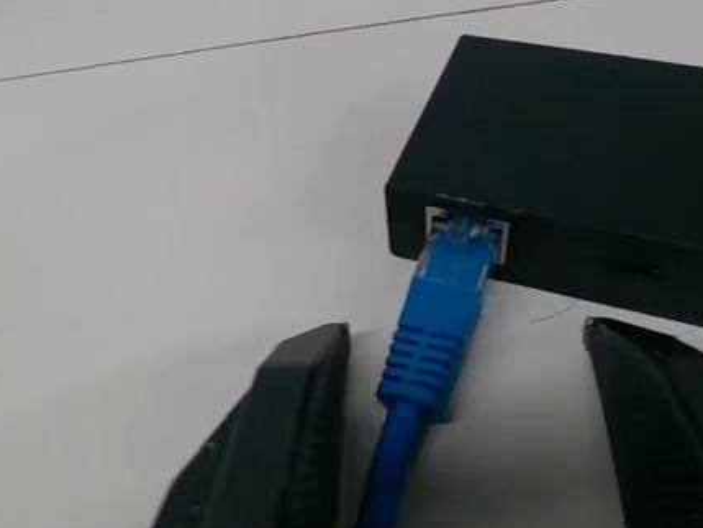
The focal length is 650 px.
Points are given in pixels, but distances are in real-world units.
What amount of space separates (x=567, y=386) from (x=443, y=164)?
0.132 ft

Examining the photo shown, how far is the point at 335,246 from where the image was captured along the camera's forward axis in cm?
11.9

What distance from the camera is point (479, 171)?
0.338 feet

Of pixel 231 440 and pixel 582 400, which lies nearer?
pixel 231 440

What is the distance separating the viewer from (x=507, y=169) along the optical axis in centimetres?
10.3

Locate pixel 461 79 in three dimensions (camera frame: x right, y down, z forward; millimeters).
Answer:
(20, -34, 118)

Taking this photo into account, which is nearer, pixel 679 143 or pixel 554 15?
pixel 679 143

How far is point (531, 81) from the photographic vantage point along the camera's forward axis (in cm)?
11.5

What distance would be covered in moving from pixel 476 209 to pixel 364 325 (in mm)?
27

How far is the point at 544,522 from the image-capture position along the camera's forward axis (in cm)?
8.4

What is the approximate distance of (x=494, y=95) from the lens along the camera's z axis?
0.374 feet

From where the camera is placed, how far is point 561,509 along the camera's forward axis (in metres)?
0.085

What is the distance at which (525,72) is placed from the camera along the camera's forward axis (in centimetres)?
11.7

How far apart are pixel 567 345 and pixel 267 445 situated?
5.6cm

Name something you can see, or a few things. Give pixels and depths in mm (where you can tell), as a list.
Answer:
- small black box [592,171]: 100 mm
- blue Ethernet cable [436,336]

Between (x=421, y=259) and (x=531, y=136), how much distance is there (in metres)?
0.028

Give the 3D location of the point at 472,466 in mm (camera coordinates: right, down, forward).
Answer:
(17, 29, 90)
